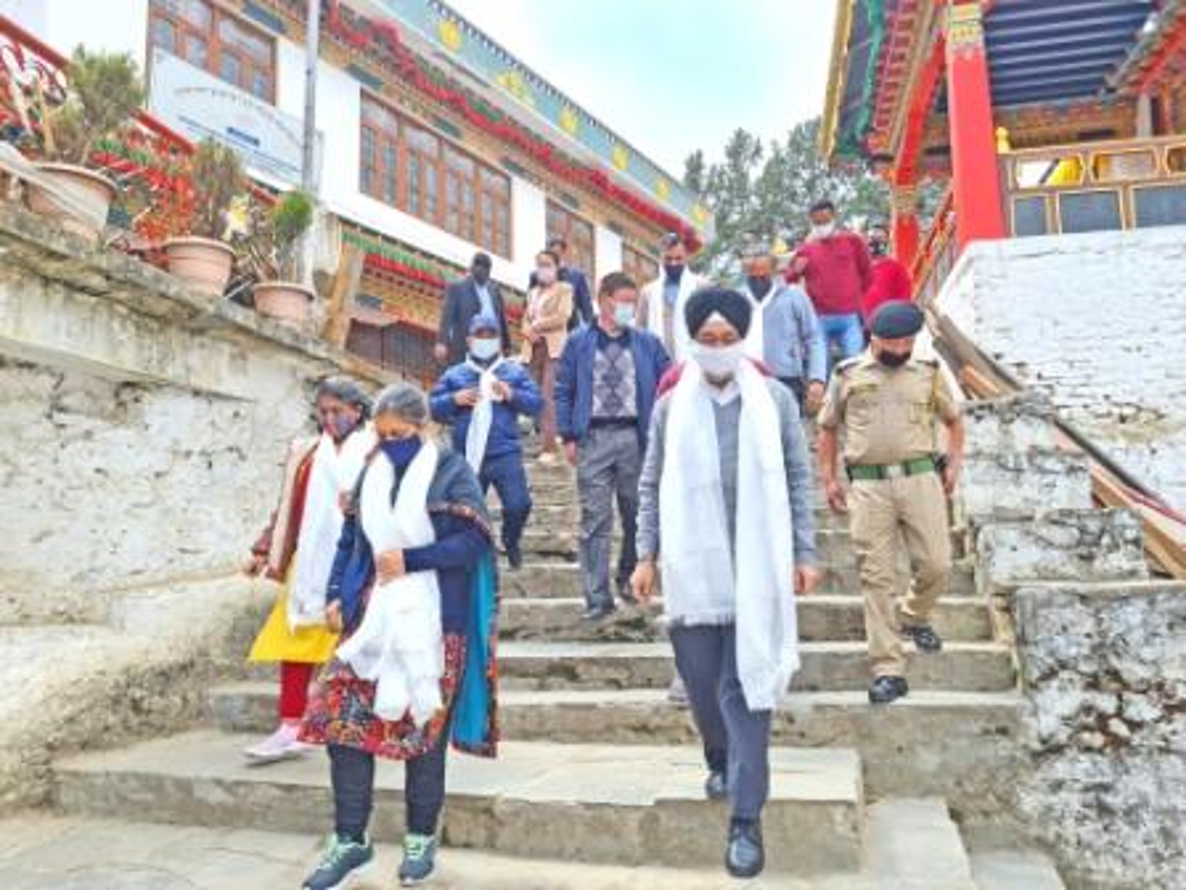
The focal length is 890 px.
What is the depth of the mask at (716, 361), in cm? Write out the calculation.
Edges: (688, 359), (745, 358)
Physical size ≈ 17.5 cm
Apparent size = sqrt((745 - 688)^2 + (359 - 358)^2) = 57 px
Depth = focal length * physical size / apparent size = 890 * 17.5 / 57 = 273.2 cm
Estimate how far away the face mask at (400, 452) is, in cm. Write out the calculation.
Edges: (389, 459), (419, 437)
Physical size ≈ 11.5 cm
Apparent size = sqrt((419 - 389)^2 + (459 - 437)^2) = 37 px
Depth = focal length * physical size / apparent size = 890 * 11.5 / 37 = 276.6 cm
